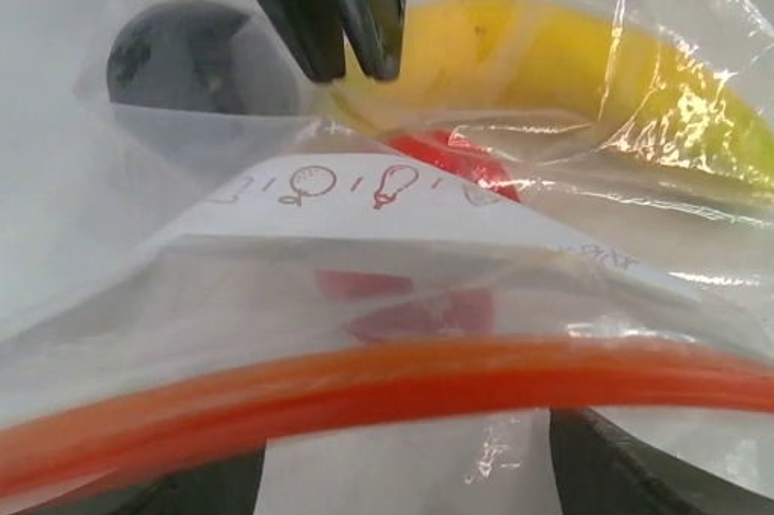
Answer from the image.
**Question:** After rotating this photo by 180 degrees, is the yellow banana at [479, 52] to the left or right of the white label at [321, 196]?
1. left
2. right
**Answer:** 1.

**Question:** Suppose a person claims the yellow banana at [479, 52] is closer to the lens than the white label at [321, 196]. Is that person right or wrong?
1. right
2. wrong
**Answer:** 2.

**Question:** Taking image rows numbered from the top, is the row of the white label at [321, 196] minus the row of the yellow banana at [479, 52] negative or positive?
1. negative
2. positive
**Answer:** 2.

**Question:** Would it be a mistake to say the white label at [321, 196] is farther from the camera than the yellow banana at [479, 52]?
1. yes
2. no
**Answer:** 1.

